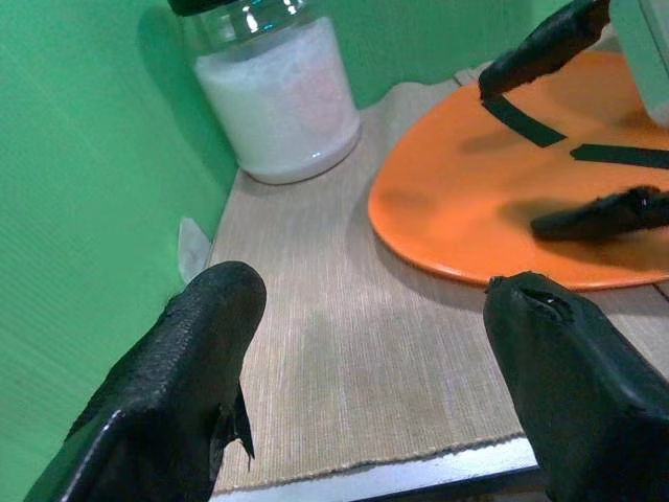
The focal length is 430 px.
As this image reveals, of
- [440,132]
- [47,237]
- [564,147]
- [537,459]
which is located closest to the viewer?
[537,459]

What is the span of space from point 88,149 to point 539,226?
9.82 inches

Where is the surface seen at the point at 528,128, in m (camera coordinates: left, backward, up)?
(-0.132, -0.297, 0.085)

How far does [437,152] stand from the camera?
0.308 m

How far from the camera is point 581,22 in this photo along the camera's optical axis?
16.7 cm

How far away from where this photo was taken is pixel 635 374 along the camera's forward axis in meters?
0.061

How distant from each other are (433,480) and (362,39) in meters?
0.358

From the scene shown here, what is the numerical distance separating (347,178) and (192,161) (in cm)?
11.9

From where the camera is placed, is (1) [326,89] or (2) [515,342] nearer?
(2) [515,342]

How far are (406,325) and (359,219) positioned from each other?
0.324 feet

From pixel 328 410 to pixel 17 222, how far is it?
166 millimetres

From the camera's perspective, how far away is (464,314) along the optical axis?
0.685 feet

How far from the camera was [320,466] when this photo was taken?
0.586ft

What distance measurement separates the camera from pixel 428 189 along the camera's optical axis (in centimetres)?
27.8

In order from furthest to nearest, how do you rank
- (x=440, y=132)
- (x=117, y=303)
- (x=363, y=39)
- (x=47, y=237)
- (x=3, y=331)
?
(x=363, y=39)
(x=440, y=132)
(x=117, y=303)
(x=47, y=237)
(x=3, y=331)

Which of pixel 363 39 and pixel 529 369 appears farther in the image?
pixel 363 39

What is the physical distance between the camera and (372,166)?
0.337 meters

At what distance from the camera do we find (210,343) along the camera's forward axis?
72mm

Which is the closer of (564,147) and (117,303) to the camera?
(117,303)

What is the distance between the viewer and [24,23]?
0.719ft

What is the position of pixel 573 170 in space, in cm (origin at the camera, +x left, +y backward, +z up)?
(-13.9, -25.2, 4.7)

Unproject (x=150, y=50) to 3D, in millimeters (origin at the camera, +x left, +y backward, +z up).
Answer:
(137, -308, 144)

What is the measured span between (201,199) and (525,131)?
240 millimetres
